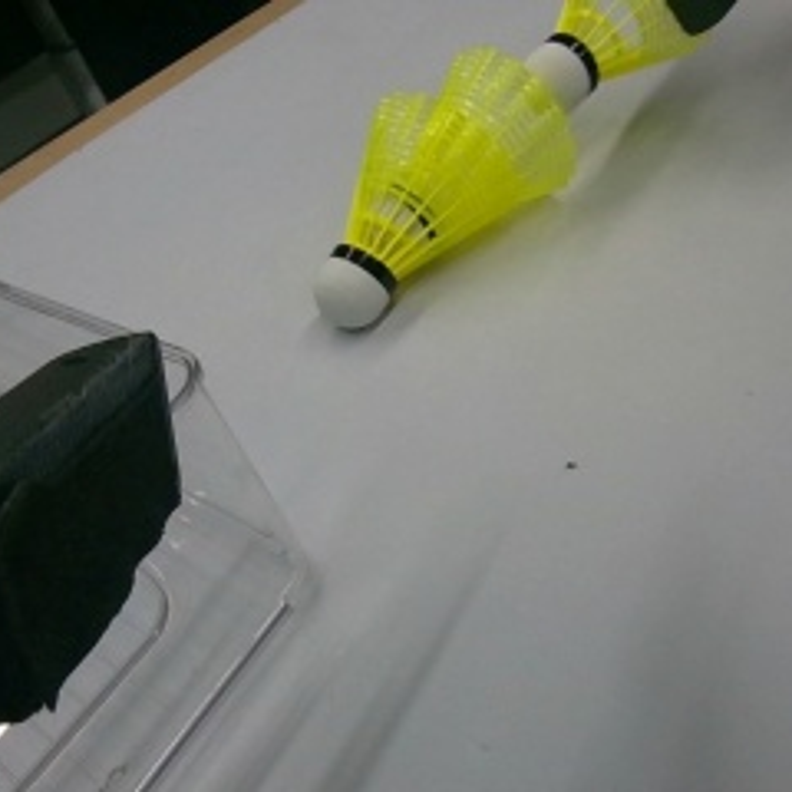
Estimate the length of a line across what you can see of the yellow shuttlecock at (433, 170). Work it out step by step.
Real size ≈ 9.4 cm
Endpoints: (344, 235), (547, 89)
Size in pixels = sqrt((547 - 344)^2 + (235 - 89)^2) = 250 px
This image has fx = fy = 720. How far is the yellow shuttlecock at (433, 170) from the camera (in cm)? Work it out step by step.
Depth = focal length * real size / size in pixels = 720 * 9.4 / 250 = 27.1 cm
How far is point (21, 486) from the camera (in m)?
0.067
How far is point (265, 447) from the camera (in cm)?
23.0
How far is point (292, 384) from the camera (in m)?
0.250
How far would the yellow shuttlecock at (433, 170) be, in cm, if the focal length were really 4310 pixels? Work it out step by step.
Depth = focal length * real size / size in pixels = 4310 * 9.4 / 250 = 162.1 cm
